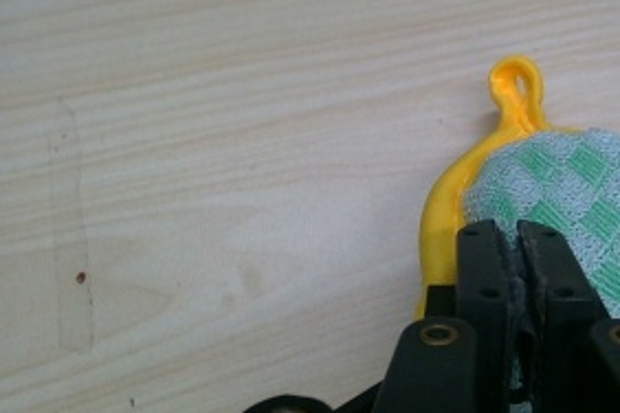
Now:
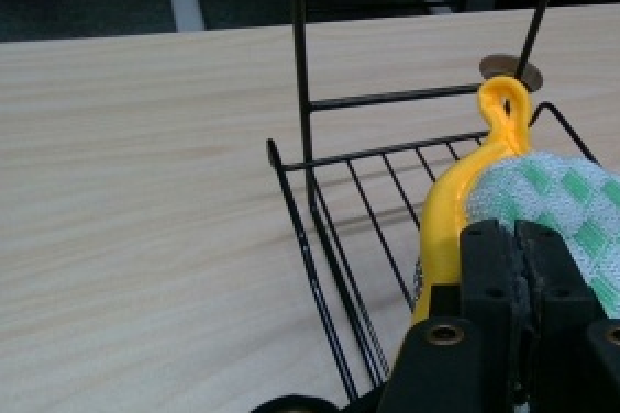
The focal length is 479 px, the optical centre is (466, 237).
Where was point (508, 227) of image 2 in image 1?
moved
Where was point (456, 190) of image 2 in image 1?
moved
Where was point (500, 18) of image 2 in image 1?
out of view
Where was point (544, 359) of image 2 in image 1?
on the gripper
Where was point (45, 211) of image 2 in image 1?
out of view
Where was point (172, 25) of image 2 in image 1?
out of view
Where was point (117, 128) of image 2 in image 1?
out of view
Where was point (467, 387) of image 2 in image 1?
on the gripper
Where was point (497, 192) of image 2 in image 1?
moved
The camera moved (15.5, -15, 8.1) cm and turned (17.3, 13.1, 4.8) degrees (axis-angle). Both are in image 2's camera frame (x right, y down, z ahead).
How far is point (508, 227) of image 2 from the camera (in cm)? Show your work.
Match in image 1: it moved, so can't triangulate
Depth by eye ≈ 12.9 cm
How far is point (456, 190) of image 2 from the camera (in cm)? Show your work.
Match in image 1: it moved, so can't triangulate
Depth by eye ≈ 14.1 cm
